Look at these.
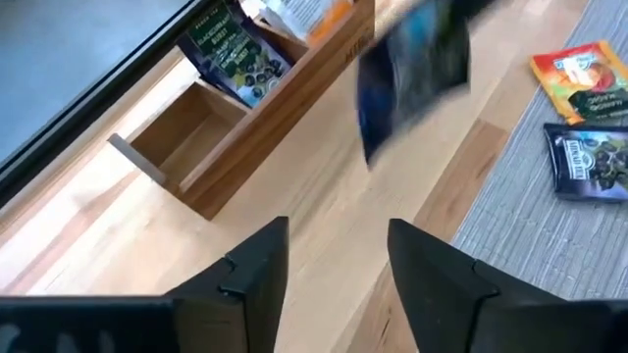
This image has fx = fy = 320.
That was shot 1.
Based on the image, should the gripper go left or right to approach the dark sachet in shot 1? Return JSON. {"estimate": "right"}
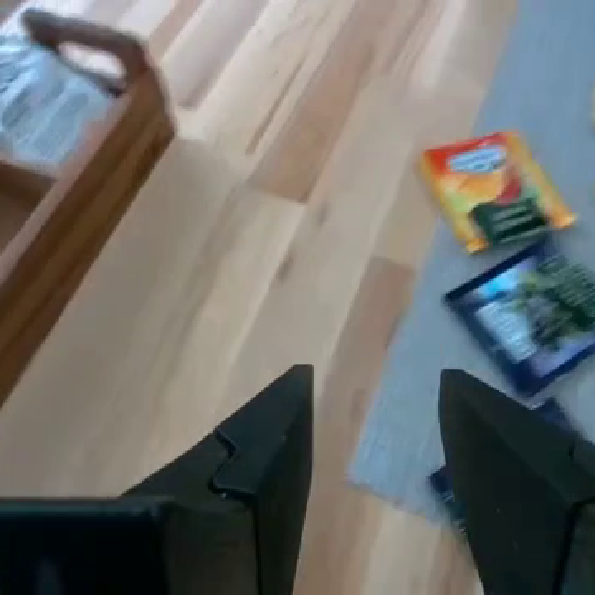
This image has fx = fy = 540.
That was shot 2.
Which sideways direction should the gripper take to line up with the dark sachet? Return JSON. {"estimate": "right"}
